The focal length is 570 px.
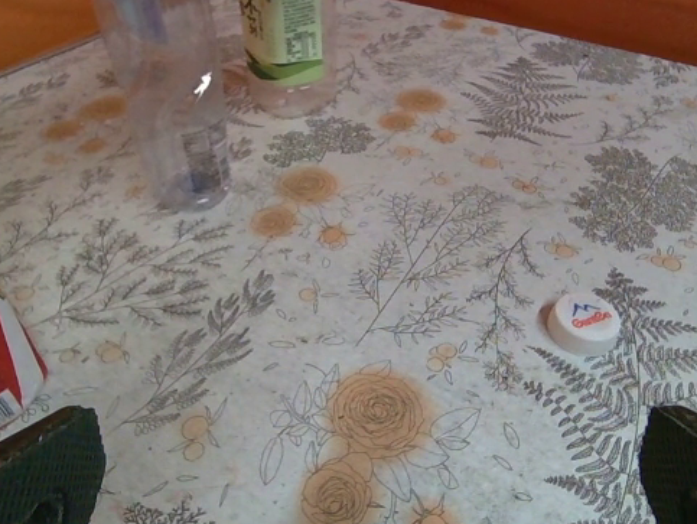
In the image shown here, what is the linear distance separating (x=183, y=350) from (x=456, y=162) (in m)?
0.224

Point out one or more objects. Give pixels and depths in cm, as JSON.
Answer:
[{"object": "green-label bottle", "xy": [285, 12], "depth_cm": 37.3}]

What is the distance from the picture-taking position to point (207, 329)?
0.280 m

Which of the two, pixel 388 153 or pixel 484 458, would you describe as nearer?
pixel 484 458

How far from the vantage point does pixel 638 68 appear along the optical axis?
1.657 feet

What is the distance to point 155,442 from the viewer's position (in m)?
0.236

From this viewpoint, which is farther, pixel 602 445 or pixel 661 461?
pixel 602 445

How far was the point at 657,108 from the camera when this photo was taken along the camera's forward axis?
448 millimetres

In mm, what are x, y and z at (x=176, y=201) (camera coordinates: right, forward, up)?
(-105, 345, 37)

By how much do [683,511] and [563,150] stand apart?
35.5 cm

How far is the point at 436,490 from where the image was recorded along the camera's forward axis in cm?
22.1

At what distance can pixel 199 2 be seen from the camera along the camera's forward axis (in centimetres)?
27.9

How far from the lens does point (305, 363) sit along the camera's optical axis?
0.872 feet

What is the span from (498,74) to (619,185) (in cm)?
17.6

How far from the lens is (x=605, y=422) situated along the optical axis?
24.2 centimetres

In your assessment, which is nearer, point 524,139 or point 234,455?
point 234,455

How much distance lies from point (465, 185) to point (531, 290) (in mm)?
98

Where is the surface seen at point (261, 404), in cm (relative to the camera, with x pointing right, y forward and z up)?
(-3.8, 24.9, -6.2)
